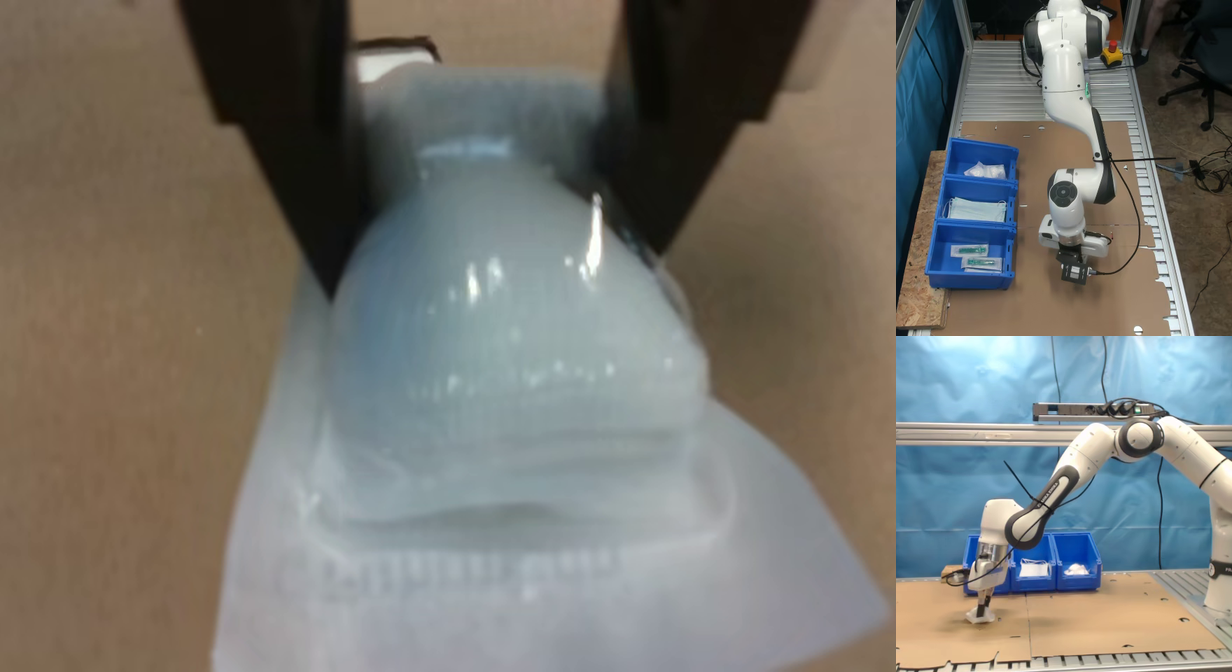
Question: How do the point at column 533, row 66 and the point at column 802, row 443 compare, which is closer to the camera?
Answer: point at column 802, row 443

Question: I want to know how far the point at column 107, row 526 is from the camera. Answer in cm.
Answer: 11

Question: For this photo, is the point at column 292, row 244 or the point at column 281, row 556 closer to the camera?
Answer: point at column 281, row 556

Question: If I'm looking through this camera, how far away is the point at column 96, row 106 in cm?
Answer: 13

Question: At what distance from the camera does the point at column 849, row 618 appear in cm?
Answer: 11

